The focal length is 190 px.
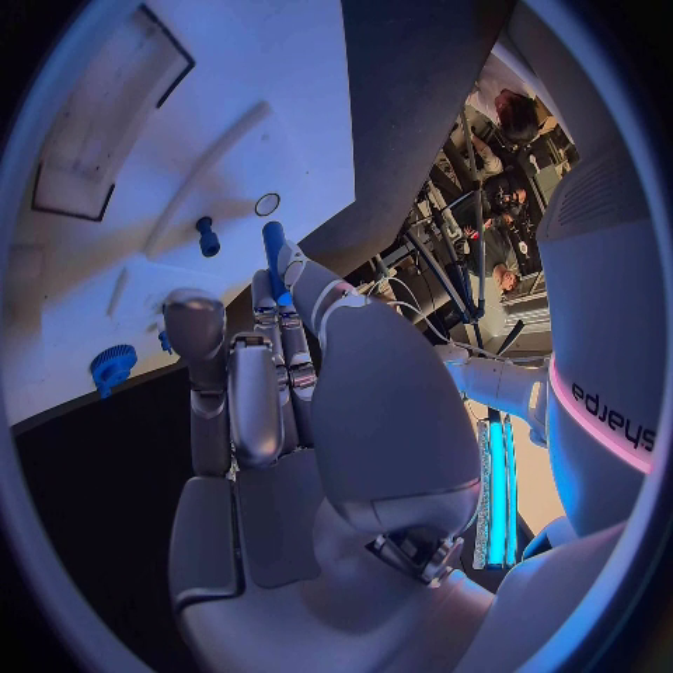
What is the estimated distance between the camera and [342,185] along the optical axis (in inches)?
7.07

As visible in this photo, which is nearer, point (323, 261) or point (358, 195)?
point (358, 195)

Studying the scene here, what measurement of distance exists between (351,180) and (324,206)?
0.039 m

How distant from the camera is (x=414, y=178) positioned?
24.7cm

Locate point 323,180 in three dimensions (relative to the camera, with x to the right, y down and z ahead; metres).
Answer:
(-0.008, -0.116, 0.154)

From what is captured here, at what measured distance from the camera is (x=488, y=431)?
472 millimetres

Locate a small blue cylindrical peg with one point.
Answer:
(274,258)

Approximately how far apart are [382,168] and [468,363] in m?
0.400

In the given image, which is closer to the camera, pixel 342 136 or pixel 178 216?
pixel 178 216

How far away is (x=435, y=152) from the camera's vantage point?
0.638 ft

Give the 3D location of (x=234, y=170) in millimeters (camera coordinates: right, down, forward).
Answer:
(-58, -79, 87)

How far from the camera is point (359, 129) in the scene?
119mm

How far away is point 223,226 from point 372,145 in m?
0.147

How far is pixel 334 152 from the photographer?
12.8 cm

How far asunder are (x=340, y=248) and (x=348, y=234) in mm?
44

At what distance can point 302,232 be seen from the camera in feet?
0.713

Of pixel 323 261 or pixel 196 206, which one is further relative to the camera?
pixel 323 261

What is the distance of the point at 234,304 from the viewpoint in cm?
28.5
